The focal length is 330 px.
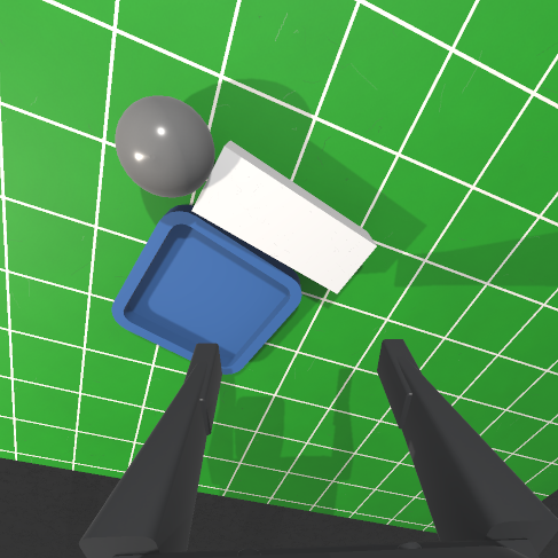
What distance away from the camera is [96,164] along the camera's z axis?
7.16 inches

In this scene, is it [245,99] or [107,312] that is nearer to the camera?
[245,99]

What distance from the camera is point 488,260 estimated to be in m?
0.209

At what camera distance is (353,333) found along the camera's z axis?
9.30 inches

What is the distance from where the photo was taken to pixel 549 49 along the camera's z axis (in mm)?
157

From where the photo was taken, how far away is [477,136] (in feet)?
0.574

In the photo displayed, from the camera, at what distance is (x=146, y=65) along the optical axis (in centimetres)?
16.1

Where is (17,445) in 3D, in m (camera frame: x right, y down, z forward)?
(-0.229, 0.147, 0.292)

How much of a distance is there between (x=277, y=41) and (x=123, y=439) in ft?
1.030

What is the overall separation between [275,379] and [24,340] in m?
0.181

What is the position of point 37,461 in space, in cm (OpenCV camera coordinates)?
(-22.1, 16.8, 30.4)

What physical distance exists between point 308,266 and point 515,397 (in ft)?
0.740

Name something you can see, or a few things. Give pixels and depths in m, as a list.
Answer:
- tray (205,290): 0.215 m
- ball (164,146): 0.138 m
- block (282,219): 0.172 m

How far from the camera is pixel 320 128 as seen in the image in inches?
6.83

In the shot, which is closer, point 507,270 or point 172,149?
point 172,149

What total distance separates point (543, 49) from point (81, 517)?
2.283 m

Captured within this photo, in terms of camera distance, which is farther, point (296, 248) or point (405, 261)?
point (405, 261)

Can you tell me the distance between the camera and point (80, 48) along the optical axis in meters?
0.158
